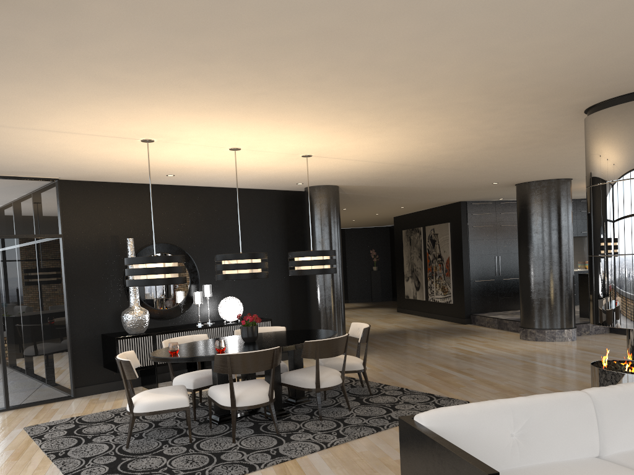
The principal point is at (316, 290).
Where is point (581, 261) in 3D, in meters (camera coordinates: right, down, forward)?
(6.64, -0.72, 13.70)

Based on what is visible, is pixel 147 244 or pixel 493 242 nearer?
pixel 147 244

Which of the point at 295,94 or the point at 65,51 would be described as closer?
the point at 65,51

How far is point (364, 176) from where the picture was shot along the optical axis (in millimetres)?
7783

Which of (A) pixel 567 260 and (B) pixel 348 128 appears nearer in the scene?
(B) pixel 348 128

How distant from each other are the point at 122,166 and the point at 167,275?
1.94 metres

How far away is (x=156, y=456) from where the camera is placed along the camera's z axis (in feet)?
14.8

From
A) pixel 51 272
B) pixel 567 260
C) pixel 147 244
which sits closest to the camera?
pixel 51 272

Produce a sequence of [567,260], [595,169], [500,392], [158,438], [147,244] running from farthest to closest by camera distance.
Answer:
[567,260], [147,244], [500,392], [158,438], [595,169]

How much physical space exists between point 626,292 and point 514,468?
7.87 feet

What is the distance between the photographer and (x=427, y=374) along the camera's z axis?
7.21 metres

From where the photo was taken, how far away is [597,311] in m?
4.64

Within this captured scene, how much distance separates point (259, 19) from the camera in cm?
264

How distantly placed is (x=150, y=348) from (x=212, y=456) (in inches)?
109

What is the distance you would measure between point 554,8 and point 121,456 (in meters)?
4.35

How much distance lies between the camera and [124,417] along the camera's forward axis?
576cm

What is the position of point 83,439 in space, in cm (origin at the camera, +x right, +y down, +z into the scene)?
(-217, 139, 508)

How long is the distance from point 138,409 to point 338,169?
3.95m

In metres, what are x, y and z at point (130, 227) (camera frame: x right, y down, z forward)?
(-2.49, -0.83, 7.28)

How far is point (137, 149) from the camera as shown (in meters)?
5.34

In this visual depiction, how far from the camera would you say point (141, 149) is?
17.6ft

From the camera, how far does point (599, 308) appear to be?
4608mm

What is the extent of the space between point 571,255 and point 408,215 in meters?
5.88
